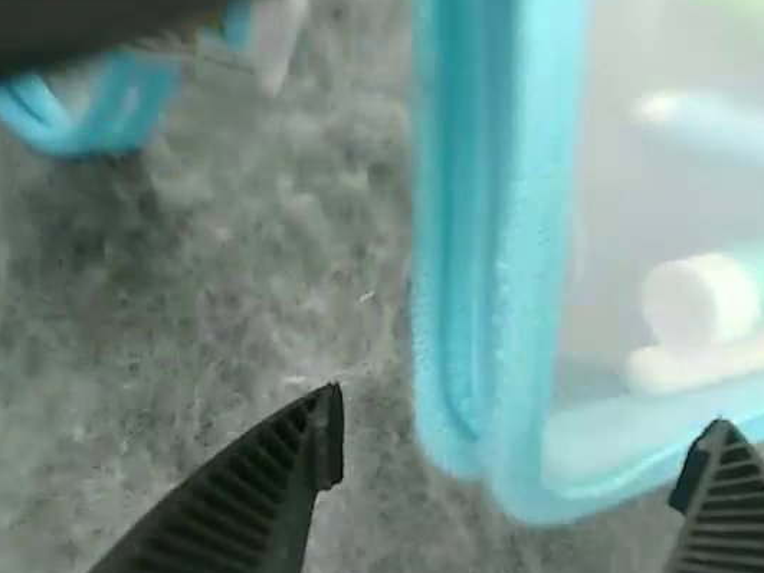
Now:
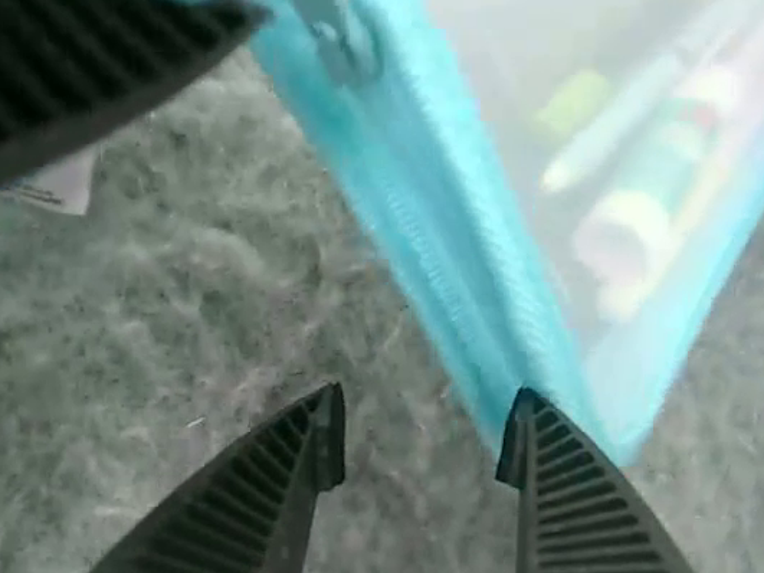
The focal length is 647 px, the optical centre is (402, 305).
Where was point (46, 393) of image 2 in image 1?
[230, 268]
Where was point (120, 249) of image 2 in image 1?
[287, 121]
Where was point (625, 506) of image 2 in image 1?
on the gripper
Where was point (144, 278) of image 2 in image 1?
[312, 153]
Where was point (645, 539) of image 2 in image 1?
on the gripper
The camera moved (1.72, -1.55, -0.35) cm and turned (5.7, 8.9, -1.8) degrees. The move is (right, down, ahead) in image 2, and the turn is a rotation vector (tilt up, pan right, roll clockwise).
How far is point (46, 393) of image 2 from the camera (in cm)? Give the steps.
Match in image 1: (230, 268)
Lens distortion: small
Without the rotation = (230, 268) rotated by (-5.7, -8.9, 1.8) degrees = (117, 325)
Disparity in x = 117 - 46 = 71 px
Pixels from centre = 117 - 402 = -285 px
Depth = (focal length * move right - pixels from centre * move ahead) / disparity = (647 * 1.72 - (-285) * (-0.35)) / 71 = (1112.84 - 99.75) / 71 = 1013.09 / 71 = 14.3 cm
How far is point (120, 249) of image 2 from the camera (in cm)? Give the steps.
Match in image 1: (287, 121)
Lens distortion: small
Without the rotation = (287, 121) rotated by (-5.7, -8.9, 1.8) degrees = (189, 178)
Disparity in y = 178 - 249 = -71 px
Pixels from centre = 178 - 305 = -127 px
Depth = (focal length * move down - pixels from centre * move ahead) / disparity = (647 * (-1.55) - (-127) * (-0.35)) / (-71) = (-1002.85 - 44.45) / (-71) = -1047.3 / (-71) = 14.8 cm
